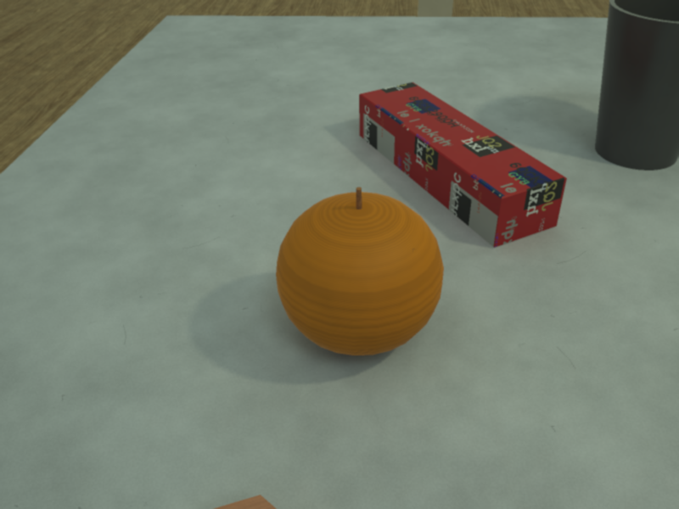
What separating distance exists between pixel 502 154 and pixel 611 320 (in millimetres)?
126

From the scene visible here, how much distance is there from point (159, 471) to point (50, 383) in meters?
0.08

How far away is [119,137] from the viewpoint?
1.680ft

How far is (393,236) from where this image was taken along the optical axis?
274mm

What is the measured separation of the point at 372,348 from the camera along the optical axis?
284mm

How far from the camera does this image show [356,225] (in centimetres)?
27.5

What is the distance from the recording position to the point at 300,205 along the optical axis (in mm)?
424

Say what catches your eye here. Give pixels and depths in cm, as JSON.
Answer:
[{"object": "box", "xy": [462, 163], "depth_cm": 39.2}]

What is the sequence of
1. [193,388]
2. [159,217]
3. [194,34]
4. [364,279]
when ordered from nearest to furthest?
1. [364,279]
2. [193,388]
3. [159,217]
4. [194,34]

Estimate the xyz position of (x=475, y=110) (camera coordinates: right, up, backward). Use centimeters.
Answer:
(11.5, 12.1, -53.7)

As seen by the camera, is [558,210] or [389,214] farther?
[558,210]

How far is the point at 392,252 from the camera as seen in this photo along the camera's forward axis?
270mm

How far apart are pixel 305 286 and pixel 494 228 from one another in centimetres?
14.7

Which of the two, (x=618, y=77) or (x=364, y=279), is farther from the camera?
(x=618, y=77)

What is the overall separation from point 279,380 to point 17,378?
12.6 centimetres

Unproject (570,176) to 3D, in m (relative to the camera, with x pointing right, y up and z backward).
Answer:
(0.162, 0.055, -0.446)

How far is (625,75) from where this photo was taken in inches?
16.43

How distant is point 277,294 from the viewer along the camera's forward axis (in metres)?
0.35
